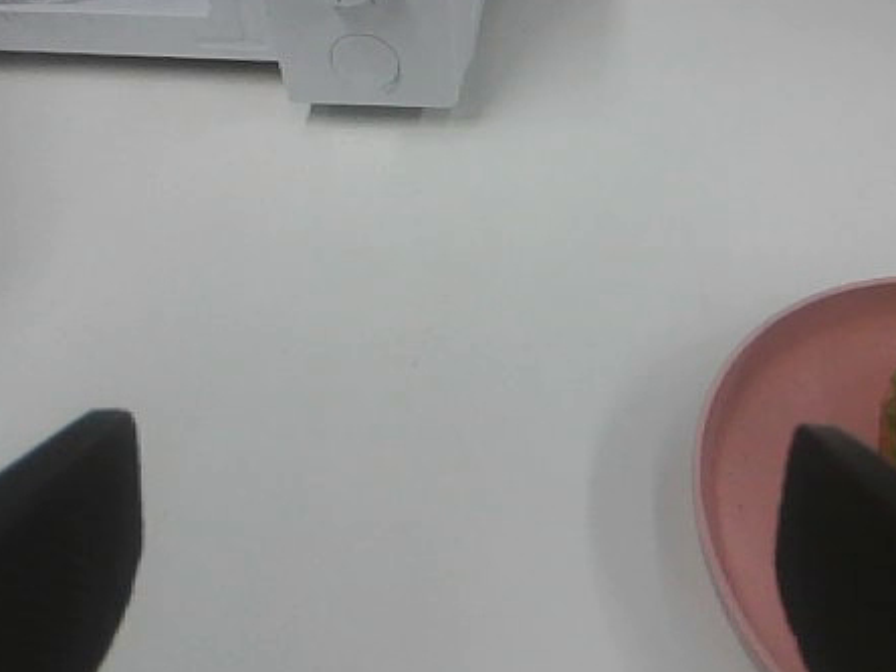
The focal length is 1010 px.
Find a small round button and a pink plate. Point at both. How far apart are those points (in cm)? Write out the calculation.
Small round button: pixel (364, 61), depth ~ 51.1 cm
Pink plate: pixel (822, 362), depth ~ 39.7 cm
Offset in the image plane ~ 23.6 cm
Depth offset = 51.1 - 39.7 = 11.4 cm
Distance = sqrt(offset in the image plane**2 + depth offset**2) = sqrt(23.6**2 + 11.4**2) = 26.2 cm
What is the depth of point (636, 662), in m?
0.34
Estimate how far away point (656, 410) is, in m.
0.40
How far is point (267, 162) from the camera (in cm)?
53.0
